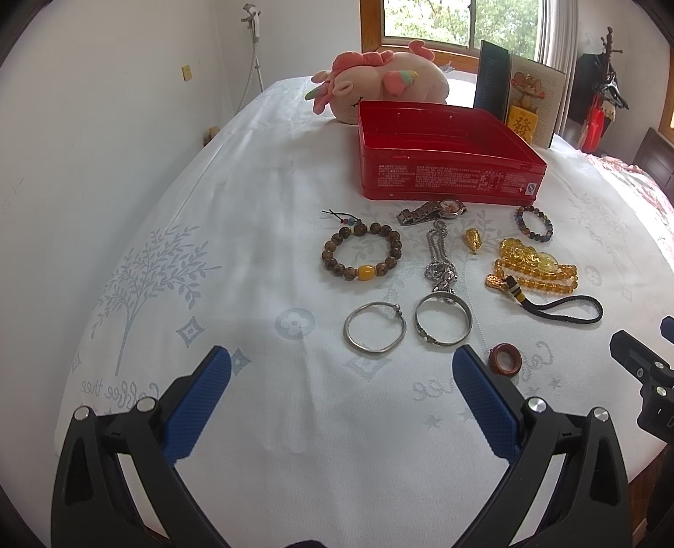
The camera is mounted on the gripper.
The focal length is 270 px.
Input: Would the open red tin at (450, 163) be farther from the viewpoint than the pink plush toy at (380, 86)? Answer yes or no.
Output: No
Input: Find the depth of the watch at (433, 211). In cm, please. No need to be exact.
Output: Around 28 centimeters
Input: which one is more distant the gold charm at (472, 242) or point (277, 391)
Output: The gold charm at (472, 242)
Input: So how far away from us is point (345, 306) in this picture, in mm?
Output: Around 226 millimeters
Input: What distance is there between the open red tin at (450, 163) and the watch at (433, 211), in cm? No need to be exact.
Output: Around 6 centimeters
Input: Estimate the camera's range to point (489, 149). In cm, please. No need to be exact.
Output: Around 40 centimeters
